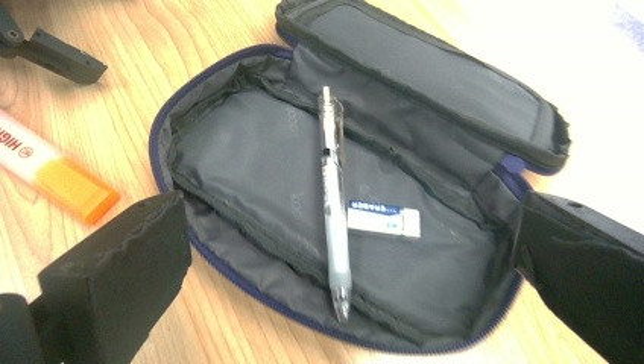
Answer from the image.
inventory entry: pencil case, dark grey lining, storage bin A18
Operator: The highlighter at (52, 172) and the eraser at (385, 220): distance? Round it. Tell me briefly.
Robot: The Euclidean distance from the highlighter at (52, 172) to the eraser at (385, 220) measures 19 cm.
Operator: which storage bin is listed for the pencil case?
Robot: bin A18
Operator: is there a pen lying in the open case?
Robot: yes, there is
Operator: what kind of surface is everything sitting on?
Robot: it's all on a light surface with a wood-grain look.
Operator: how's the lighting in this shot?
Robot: it's bright, with the upper right looking washed out.
